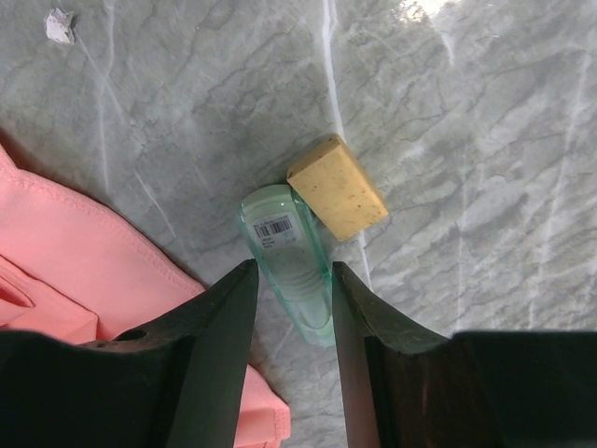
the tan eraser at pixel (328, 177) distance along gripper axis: 8 mm
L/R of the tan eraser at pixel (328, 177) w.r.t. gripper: right
